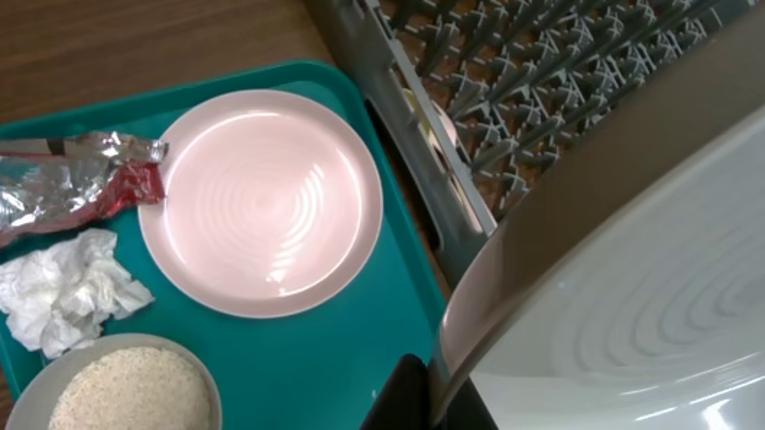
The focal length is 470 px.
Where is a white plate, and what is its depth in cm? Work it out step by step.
Pixel: (262, 229)
Edge pixels: (229, 313), (299, 96)
Size in pixels = sqrt((299 - 229)**2 + (313 - 96)**2) = 228 px
True size ~ 19.0 cm
Depth = focal length * true size / size in pixels = 470 * 19.0 / 228 = 39.2 cm
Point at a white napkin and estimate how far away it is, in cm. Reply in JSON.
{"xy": [60, 288], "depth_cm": 31.1}
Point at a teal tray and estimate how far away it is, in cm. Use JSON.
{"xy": [301, 367], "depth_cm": 37.8}
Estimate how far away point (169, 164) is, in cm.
36.9
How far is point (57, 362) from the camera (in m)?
0.30
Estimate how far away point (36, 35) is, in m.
0.37
